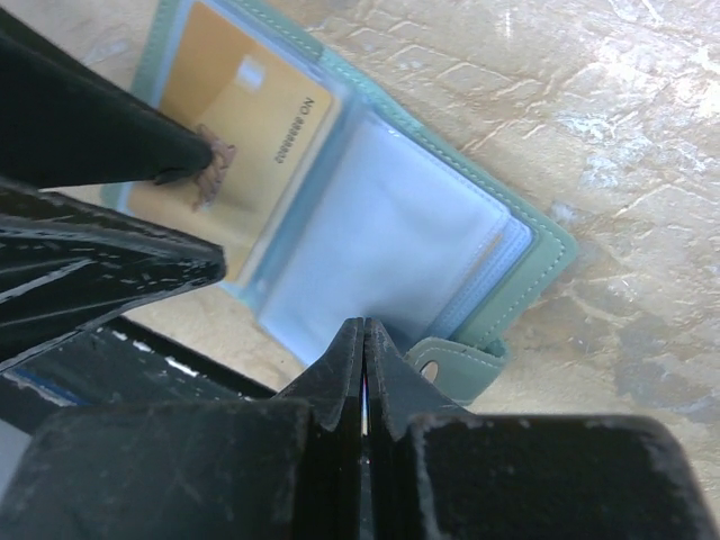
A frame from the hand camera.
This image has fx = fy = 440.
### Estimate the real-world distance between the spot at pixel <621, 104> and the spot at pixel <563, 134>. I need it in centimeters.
1.7

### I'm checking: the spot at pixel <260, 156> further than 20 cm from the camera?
No.

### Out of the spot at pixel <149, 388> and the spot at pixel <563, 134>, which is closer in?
spot at pixel <563, 134>

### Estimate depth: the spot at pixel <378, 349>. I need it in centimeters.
11.2

